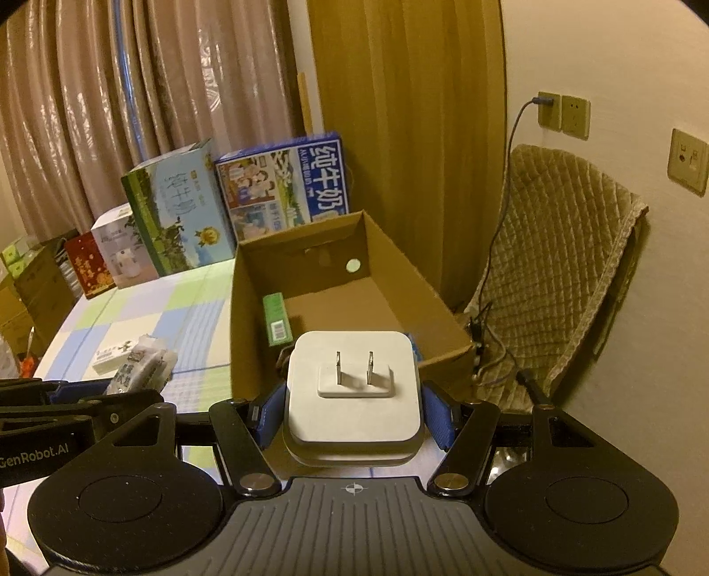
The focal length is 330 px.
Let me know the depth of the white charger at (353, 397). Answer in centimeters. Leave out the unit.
12.0
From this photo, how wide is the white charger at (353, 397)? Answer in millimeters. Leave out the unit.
50
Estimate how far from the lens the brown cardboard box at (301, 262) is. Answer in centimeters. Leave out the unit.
54.6
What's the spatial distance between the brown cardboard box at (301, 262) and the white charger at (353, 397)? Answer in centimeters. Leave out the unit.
44.7
